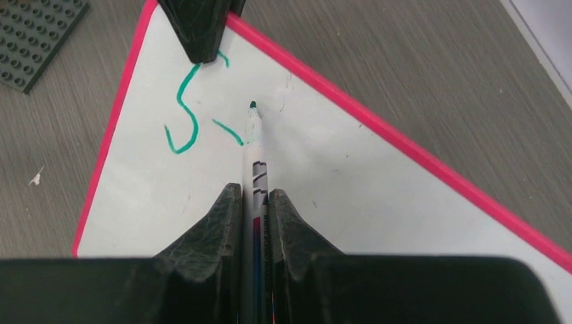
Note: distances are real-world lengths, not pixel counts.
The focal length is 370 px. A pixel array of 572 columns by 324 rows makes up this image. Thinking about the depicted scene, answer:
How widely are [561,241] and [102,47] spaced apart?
1.843 ft

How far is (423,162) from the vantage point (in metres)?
0.17

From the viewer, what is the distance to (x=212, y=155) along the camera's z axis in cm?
20.9

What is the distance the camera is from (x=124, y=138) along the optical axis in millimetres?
228

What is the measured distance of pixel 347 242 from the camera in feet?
0.66

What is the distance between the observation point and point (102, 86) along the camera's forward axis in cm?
39.5

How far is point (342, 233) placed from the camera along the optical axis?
7.92 inches

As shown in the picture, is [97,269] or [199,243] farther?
[199,243]

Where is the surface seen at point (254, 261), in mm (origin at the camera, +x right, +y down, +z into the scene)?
(-9, 29, 109)

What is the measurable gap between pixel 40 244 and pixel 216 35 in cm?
31.0

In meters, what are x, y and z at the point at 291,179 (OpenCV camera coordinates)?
(0.003, 0.009, 0.198)

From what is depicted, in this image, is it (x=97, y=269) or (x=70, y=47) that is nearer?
(x=97, y=269)

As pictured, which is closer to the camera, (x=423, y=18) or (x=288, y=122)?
(x=288, y=122)

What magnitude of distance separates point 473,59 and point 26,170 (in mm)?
532

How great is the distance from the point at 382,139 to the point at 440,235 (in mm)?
56

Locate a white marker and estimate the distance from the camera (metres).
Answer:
[256,166], 0.148 metres

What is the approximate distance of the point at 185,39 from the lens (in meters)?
0.17

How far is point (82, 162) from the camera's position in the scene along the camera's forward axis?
373 millimetres
